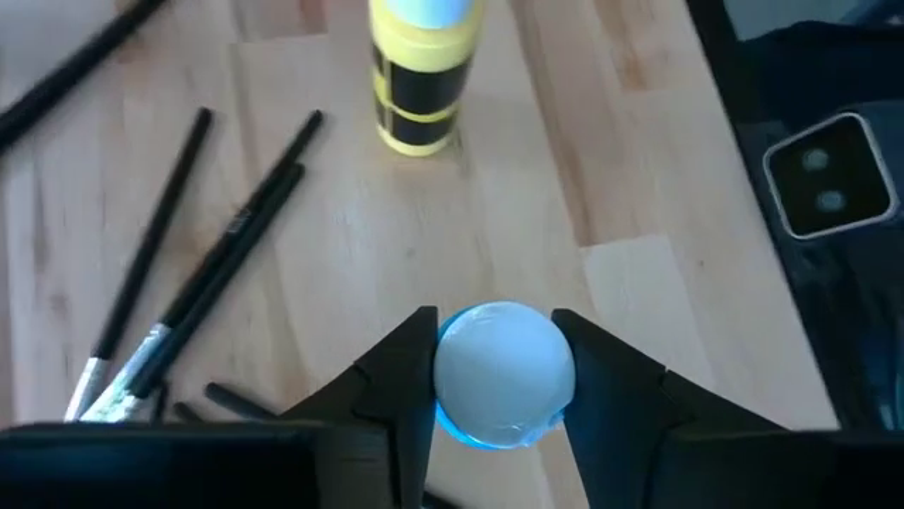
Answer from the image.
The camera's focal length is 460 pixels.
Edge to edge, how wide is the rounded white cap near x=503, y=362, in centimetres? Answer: 2.7 centimetres
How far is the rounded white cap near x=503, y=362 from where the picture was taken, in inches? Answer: 3.4 inches
